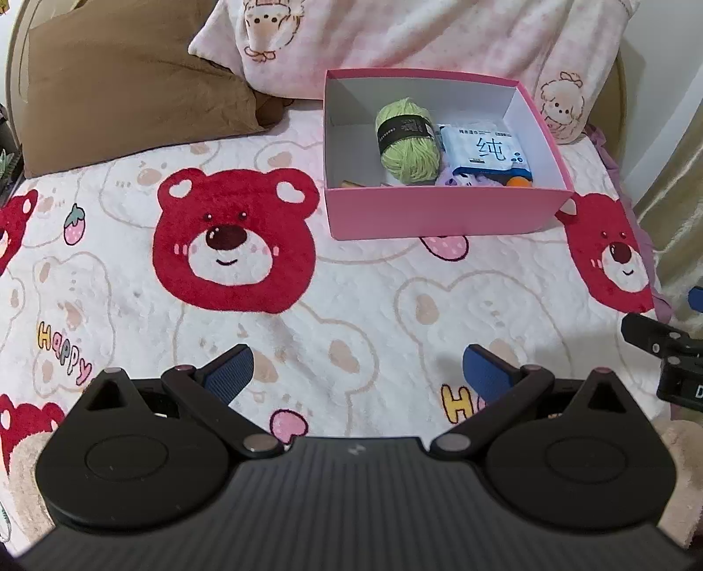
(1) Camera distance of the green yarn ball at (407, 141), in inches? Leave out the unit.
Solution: 14.7
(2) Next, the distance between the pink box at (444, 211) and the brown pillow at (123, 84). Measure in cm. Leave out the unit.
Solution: 53.4
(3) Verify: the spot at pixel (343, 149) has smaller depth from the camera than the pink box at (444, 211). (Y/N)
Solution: N
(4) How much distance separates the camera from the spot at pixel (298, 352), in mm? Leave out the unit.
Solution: 334
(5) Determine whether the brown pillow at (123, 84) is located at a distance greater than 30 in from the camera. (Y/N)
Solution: N
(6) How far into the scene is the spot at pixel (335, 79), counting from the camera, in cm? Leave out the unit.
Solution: 38.4
